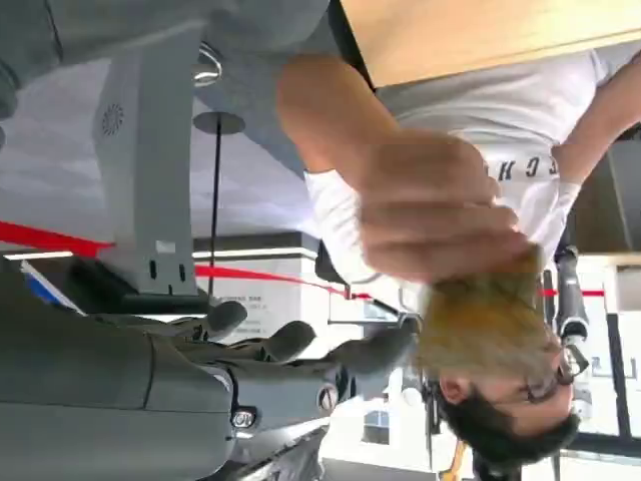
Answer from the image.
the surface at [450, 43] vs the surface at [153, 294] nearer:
The surface at [450, 43]
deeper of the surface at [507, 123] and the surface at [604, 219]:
The surface at [604, 219]
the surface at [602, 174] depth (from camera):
233 cm
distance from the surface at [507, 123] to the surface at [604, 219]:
192 cm
